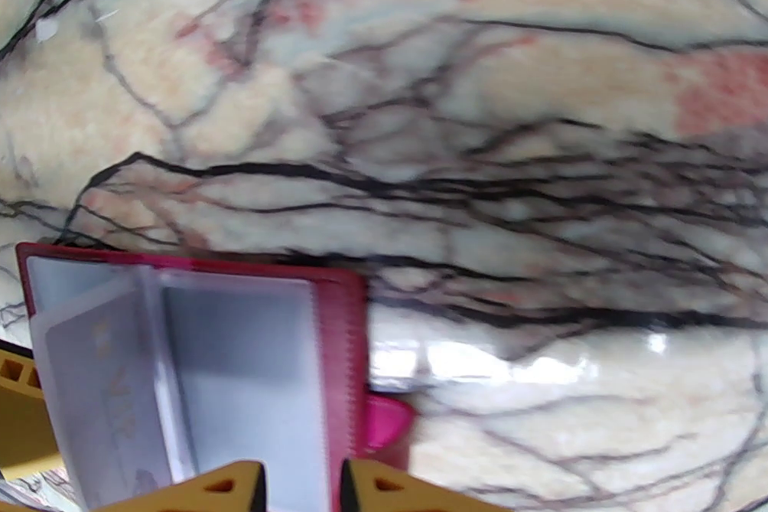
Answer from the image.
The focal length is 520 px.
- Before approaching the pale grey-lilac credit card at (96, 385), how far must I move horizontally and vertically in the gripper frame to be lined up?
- Left: 2.6 inches / down: 1.2 inches.
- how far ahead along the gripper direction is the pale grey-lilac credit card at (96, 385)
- Around 1.4 inches.
